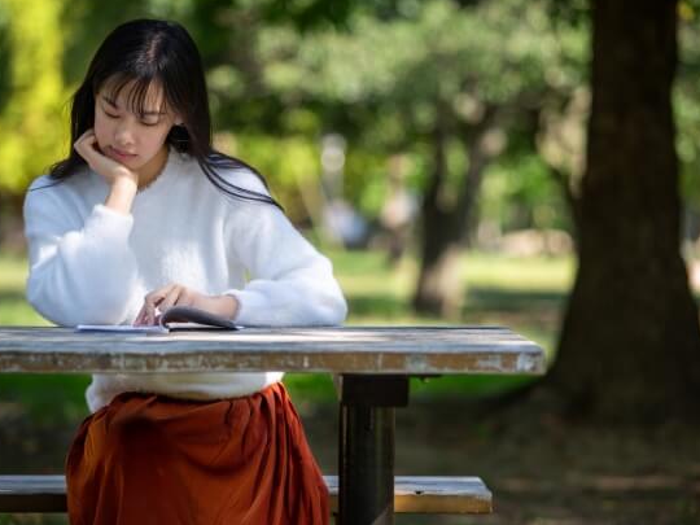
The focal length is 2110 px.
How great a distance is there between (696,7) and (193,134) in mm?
10944

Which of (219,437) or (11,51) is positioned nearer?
(219,437)

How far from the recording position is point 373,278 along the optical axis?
4930 centimetres

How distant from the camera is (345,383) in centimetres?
432

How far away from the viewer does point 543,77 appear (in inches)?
1049

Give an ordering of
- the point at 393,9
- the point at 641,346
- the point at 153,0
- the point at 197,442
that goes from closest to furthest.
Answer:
the point at 197,442 → the point at 641,346 → the point at 153,0 → the point at 393,9

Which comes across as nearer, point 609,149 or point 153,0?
point 609,149

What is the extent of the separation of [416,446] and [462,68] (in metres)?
14.4

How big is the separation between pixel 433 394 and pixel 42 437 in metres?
4.50

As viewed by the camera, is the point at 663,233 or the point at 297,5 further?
the point at 297,5

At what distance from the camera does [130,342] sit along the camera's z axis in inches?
147

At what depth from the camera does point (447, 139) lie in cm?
3051

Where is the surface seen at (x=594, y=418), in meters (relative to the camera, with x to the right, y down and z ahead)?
(1.50, 0.95, 12.90)

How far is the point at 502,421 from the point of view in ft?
43.1

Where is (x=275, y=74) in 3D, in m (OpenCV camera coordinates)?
(-0.99, -2.49, 28.01)

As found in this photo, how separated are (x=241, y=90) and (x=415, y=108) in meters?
2.87

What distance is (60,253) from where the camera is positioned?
14.8ft

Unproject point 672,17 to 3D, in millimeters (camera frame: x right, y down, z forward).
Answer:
(2048, -1558, 13390)

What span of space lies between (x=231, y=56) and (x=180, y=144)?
81.1 ft

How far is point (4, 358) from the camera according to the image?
3.67m

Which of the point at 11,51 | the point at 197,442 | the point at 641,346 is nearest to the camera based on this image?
the point at 197,442

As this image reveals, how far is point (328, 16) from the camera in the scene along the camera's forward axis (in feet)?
52.0

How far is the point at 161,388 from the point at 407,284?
40431mm
